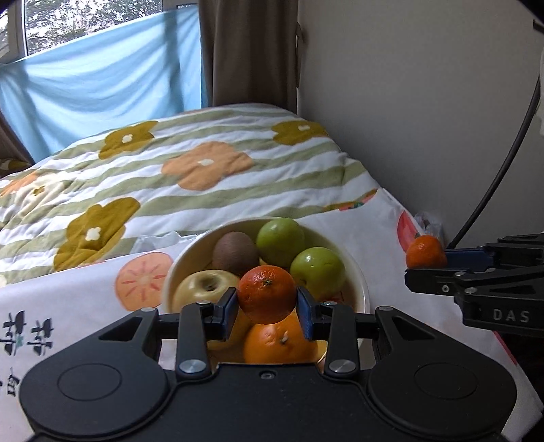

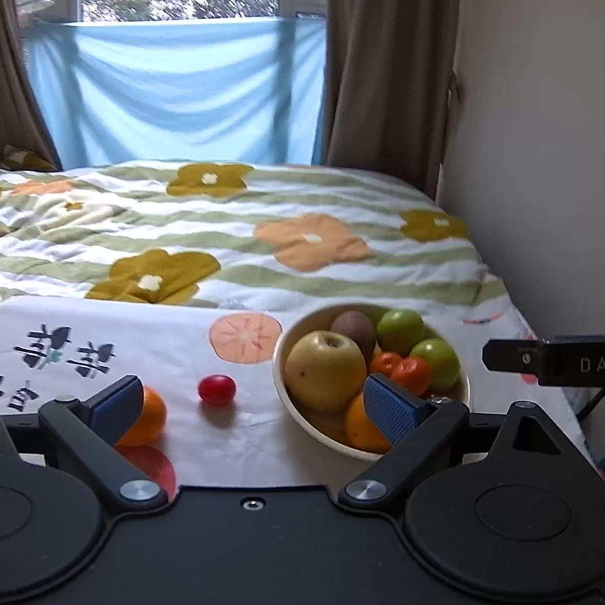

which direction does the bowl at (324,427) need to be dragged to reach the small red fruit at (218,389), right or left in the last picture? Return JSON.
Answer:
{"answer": "left"}
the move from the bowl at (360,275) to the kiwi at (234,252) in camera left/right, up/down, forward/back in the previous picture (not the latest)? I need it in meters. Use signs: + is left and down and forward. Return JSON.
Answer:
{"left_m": 0.130, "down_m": -0.025, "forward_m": 0.011}
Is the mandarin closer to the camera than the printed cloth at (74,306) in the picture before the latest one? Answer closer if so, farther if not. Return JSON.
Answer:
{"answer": "closer"}
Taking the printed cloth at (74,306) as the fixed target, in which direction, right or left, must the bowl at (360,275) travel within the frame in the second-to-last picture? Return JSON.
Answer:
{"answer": "left"}
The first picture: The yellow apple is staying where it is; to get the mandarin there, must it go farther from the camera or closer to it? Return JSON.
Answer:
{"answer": "farther"}
